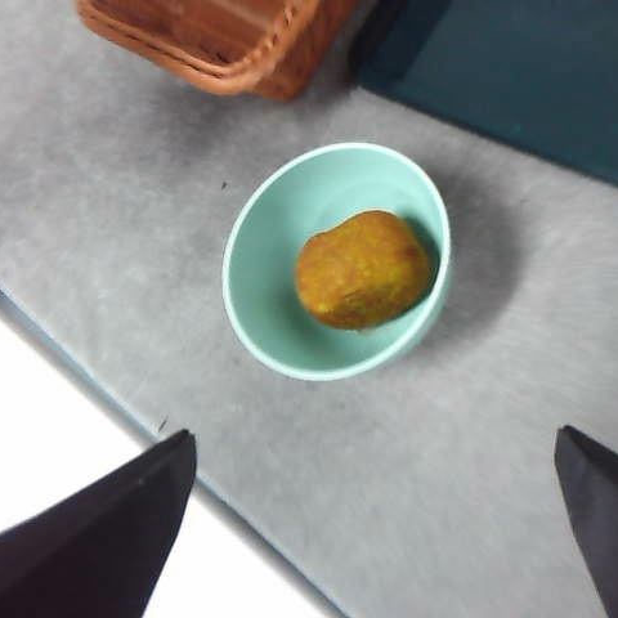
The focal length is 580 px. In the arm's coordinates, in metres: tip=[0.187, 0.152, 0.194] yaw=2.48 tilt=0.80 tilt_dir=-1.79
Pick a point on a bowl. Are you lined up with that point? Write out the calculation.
Bowl: at (337, 180)
Going straight down, the gripper lands at: (522, 482)
Error right in the image ≈ -0.079 m
Error up in the image ≈ 0.153 m
Image right, in the arm's axes = (cos(yaw), sin(yaw)) = (cos(2.48), sin(2.48)) = (-0.789, 0.614)
Image up, in the arm's axes = (-sin(yaw), cos(yaw)) = (-0.614, -0.789)
Move = error right × image right + error up × image up = -0.079 × (-0.789, 0.614) + 0.153 × (-0.614, -0.789) = (-0.032, -0.169) m
New position = tip + move = (0.187, 0.152) + (-0.032, -0.169) = (0.155, -0.017) m
Length of the move = √((-0.032)² + (-0.169)²) = 0.172 m
Lined up (within 0.02 m)? 0.172 ≥ 0.02, so no
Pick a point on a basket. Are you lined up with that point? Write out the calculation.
Basket: at (264, 48)
Going straight down, the gripper lands at: (522, 482)
Error right in the image ≈ -0.112 m
Error up in the image ≈ 0.228 m
Image right, in the arm's axes = (cos(yaw), sin(yaw)) = (cos(2.48), sin(2.48)) = (-0.789, 0.614)
Image up, in the arm's axes = (-sin(yaw), cos(yaw)) = (-0.614, -0.789)
Move = error right × image right + error up × image up = -0.112 × (-0.789, 0.614) + 0.228 × (-0.614, -0.789) = (-0.052, -0.249) m
New position = tip + move = (0.187, 0.152) + (-0.052, -0.249) = (0.135, -0.097) m
Length of the move = √((-0.052)² + (-0.249)²) = 0.254 m
Lined up (within 0.02 m)? 0.254 ≥ 0.02, so no
